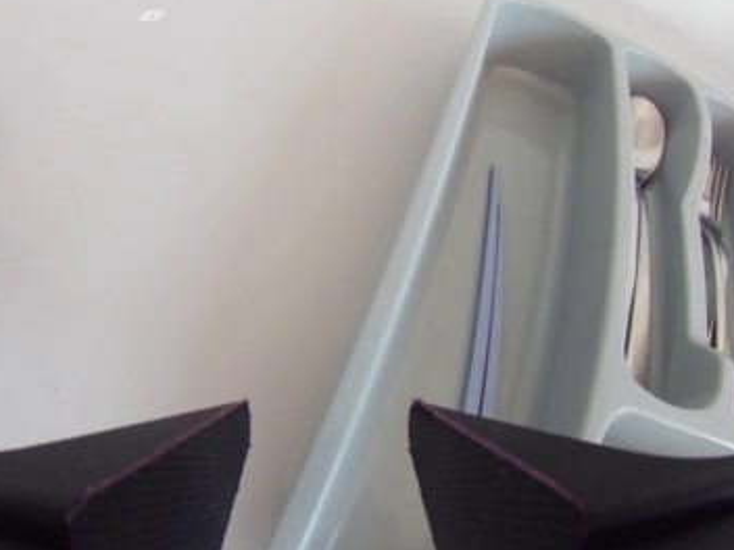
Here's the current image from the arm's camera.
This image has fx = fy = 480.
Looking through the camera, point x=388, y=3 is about 33.6cm away.
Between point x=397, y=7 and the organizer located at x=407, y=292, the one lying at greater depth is point x=397, y=7.
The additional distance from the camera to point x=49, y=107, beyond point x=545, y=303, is 4.1cm.
